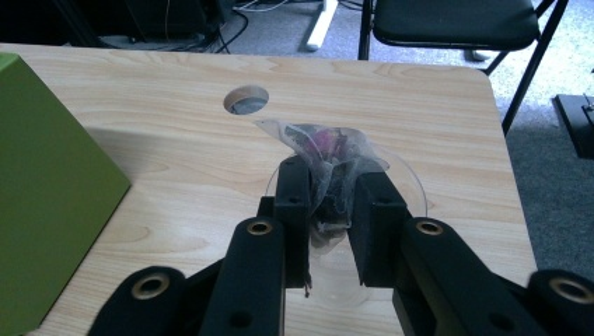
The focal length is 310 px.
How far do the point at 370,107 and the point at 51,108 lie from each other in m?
0.258

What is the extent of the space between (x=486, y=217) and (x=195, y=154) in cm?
24.9

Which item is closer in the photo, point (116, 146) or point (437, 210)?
point (437, 210)

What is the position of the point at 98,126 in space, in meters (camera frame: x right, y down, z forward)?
(-0.214, -0.044, 0.327)

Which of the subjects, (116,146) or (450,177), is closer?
(450,177)

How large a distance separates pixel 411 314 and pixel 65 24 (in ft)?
5.423

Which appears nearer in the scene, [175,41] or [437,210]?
[437,210]

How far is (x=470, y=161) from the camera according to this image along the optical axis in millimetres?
253

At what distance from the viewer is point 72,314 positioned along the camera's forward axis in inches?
8.10

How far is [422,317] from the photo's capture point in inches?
2.61

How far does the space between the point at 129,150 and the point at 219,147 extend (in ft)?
0.303

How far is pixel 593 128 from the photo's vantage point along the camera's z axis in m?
1.005

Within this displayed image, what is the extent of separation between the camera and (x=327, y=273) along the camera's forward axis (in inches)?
8.11

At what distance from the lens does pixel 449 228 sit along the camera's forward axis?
71mm

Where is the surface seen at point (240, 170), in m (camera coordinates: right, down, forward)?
(-0.050, 0.002, 0.271)

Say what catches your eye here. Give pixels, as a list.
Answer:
- clear round plastic disc (409, 184)

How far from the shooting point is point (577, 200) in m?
0.873

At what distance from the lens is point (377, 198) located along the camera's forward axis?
79mm
